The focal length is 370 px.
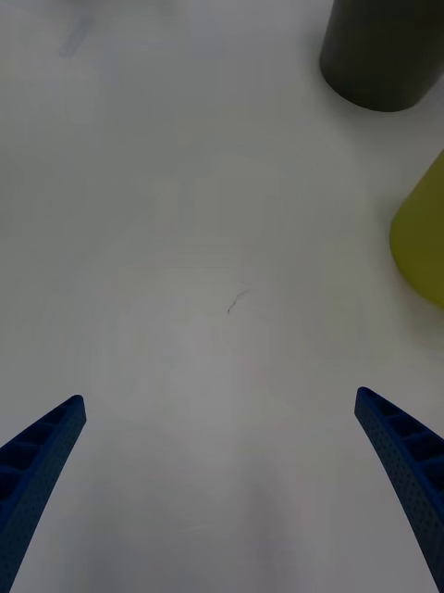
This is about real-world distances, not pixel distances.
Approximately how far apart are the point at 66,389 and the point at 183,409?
0.317ft

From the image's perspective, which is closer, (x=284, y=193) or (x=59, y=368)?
(x=59, y=368)

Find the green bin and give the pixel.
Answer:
(421, 240)

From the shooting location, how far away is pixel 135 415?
296 mm

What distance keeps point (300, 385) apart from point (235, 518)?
0.396 ft

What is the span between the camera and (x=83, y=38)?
44.0 centimetres

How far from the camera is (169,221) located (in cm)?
36.8

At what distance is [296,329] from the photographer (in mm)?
349

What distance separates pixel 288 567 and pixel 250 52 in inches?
22.82

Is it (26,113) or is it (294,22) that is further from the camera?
(294,22)

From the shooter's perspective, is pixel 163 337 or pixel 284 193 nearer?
pixel 163 337

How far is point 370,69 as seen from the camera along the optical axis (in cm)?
42.9

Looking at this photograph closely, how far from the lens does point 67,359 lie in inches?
11.85

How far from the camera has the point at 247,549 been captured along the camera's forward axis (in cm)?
27.5

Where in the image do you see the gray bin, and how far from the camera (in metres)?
(380, 52), 0.406 metres

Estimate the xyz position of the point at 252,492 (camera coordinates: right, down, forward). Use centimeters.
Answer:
(2.7, 15.5, 29.0)

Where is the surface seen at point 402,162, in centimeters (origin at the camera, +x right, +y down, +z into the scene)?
(22.7, -16.8, 44.4)

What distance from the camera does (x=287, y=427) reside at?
12.36 inches

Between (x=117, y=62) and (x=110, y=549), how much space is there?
502mm
